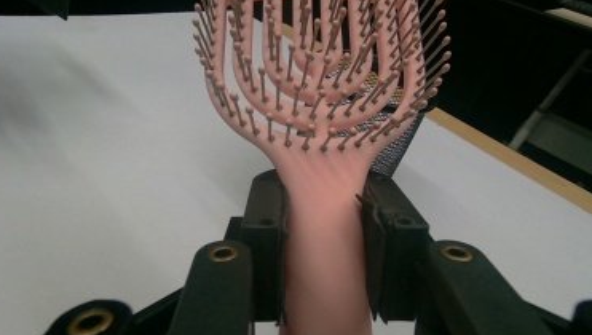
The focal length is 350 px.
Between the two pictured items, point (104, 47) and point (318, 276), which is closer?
point (318, 276)

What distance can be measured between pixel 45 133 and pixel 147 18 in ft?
0.94

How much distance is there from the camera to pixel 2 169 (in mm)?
224

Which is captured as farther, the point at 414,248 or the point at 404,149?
the point at 404,149

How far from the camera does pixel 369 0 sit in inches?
3.83

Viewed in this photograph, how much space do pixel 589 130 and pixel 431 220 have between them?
1.54 meters

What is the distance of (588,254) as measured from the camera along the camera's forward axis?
0.30 m

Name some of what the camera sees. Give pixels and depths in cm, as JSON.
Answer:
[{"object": "hairbrush", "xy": [316, 104], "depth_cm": 8.9}]

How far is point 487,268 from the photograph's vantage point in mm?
65

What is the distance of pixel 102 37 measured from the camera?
0.41 metres

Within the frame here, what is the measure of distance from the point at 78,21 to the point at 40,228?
12.97 inches

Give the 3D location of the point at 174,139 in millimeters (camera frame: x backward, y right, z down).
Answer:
(-293, -103, -24)

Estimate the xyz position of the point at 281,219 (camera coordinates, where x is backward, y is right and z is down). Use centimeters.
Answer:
(-7.8, -0.3, 1.2)

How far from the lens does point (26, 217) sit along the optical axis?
20.2cm

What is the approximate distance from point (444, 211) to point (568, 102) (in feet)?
4.89

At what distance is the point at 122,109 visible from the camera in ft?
1.01

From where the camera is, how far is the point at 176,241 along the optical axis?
0.21m

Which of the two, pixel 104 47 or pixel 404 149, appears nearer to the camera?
pixel 404 149
